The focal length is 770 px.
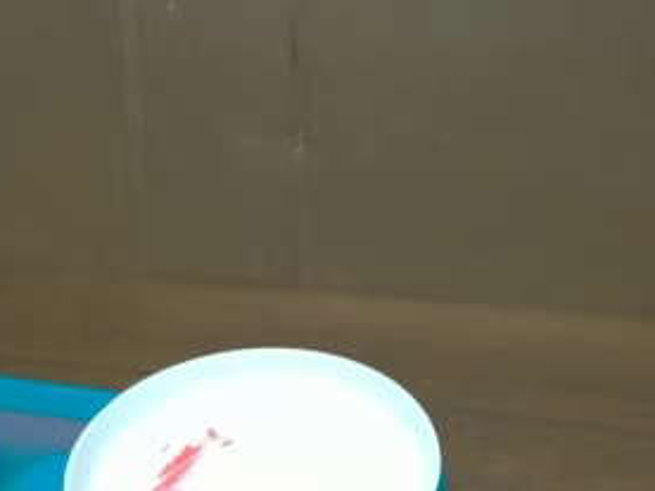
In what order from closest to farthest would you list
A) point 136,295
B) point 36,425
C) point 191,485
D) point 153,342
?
point 191,485 → point 36,425 → point 153,342 → point 136,295

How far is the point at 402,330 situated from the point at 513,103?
0.188m

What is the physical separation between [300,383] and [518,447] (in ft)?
0.435

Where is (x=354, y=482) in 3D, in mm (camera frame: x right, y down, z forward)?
(14, 121, 386)

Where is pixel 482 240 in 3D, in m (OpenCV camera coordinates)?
(0.123, -0.003, 0.617)

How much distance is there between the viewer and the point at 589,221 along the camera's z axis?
0.594 meters

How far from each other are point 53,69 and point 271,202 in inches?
8.44

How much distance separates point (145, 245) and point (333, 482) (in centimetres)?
36.1

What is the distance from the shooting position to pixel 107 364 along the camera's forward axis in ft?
1.756

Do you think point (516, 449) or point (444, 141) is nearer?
point (516, 449)

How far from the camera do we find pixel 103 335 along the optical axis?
0.576 metres

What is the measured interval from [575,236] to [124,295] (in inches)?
14.57

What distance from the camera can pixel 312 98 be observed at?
0.613m

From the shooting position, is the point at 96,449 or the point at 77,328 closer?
the point at 96,449

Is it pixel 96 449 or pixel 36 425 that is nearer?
pixel 96 449

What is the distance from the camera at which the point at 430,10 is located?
0.574 meters

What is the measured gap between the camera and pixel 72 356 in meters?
0.543

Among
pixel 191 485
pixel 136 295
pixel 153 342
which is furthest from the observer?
pixel 136 295

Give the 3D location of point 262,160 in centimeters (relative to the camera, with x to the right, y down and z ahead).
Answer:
(-5.4, -6.9, 63.7)

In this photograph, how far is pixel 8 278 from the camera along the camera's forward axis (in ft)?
2.243

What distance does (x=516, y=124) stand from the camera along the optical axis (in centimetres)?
58.5

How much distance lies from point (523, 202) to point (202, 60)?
0.903ft

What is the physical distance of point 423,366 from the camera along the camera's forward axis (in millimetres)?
533
